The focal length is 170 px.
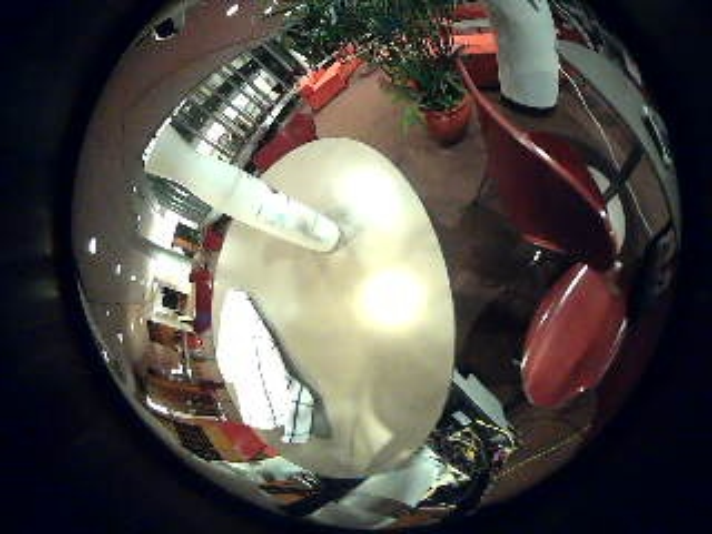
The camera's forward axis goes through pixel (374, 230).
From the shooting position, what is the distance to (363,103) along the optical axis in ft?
7.416

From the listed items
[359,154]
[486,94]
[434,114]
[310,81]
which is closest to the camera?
[359,154]

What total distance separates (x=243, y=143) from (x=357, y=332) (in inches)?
232.23

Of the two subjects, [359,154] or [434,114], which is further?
[434,114]

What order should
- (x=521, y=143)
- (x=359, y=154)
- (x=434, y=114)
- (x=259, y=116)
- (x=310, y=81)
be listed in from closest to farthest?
(x=521, y=143)
(x=359, y=154)
(x=434, y=114)
(x=310, y=81)
(x=259, y=116)

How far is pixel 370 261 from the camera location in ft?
0.705

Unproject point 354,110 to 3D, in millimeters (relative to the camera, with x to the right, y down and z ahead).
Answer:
(-359, -1749, 2283)

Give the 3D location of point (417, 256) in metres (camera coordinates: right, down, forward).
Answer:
(0.045, 0.039, 0.188)

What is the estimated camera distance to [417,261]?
0.186 meters

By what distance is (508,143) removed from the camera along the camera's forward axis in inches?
7.73

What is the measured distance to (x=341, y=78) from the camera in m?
3.067

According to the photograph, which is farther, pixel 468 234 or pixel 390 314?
pixel 468 234

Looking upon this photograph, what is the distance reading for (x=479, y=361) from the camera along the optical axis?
593mm

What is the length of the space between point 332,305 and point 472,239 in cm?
87.8

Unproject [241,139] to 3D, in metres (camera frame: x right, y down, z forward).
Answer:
(-4.041, -2.483, 3.715)

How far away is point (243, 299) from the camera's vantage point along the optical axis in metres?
0.309

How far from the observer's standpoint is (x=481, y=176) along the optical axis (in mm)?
964

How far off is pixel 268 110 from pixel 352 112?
419.2 centimetres

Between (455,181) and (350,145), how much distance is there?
3.009 feet

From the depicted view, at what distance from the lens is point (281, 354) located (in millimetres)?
225

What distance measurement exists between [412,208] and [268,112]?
6.445 meters

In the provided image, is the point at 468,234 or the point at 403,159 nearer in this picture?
the point at 468,234

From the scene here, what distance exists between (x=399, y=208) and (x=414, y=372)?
0.199m
